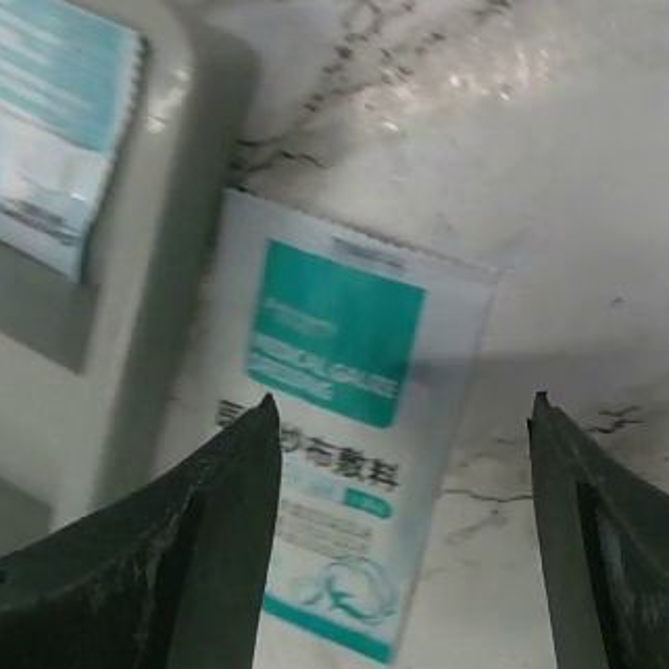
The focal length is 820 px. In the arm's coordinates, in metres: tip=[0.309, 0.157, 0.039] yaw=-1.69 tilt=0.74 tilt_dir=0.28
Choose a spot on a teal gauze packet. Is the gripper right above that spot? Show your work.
Teal gauze packet: pixel (332, 317)
Going straight down, the gripper lands at: (443, 395)
Gap right in the image ≈ -0.023 m
Gap up in the image ≈ 0.015 m
Image right, in the arm's axes = (cos(yaw), sin(yaw)) = (cos(-1.69), sin(-1.69)) = (-0.119, -0.993)
Image up, in the arm's axes = (-sin(yaw), cos(yaw)) = (0.993, -0.119)
Move = gap right × image right + gap up × image up = -0.023 × (-0.119, -0.993) + 0.015 × (0.993, -0.119) = (0.018, 0.021) m
New position = tip + move = (0.309, 0.157) + (0.018, 0.021) = (0.327, 0.178) m
Distance to move = √(0.018² + 0.021²) = 0.028 m
Lined up (within 0.02 m)? 0.028 ≥ 0.02, so no
